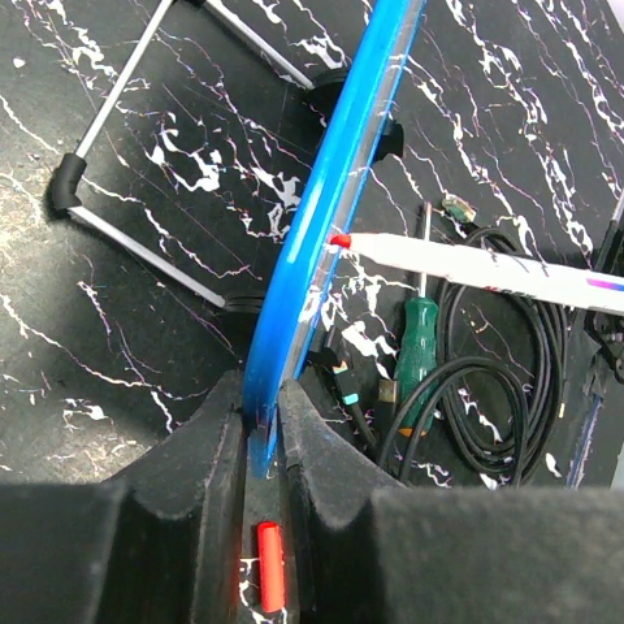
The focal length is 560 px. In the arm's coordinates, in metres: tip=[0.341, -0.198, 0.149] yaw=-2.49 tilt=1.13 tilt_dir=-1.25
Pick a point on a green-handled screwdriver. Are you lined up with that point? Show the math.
Green-handled screwdriver: at (415, 364)
Spot straight below the gripper: (102, 391)
Offset right in the picture ~ 0.190 m
Offset up in the picture ~ 0.018 m
Picture right, in the arm's axes = (cos(yaw), sin(yaw)) = (cos(-2.49), sin(-2.49)) = (-0.795, -0.606)
Picture up, in the arm's axes = (-sin(yaw), cos(yaw)) = (0.606, -0.795)
Move = offset right * picture right + offset up * picture up = 0.190 * (-0.795, -0.606) + 0.018 * (0.606, -0.795) = (-0.140, -0.129) m
New position = tip + move = (0.341, -0.198) + (-0.140, -0.129) = (0.201, -0.327) m
Distance to move = sqrt((-0.140)**2 + (-0.129)**2) = 0.190 m
Lined up (within 0.02 m)? 0.190 >= 0.02, so no
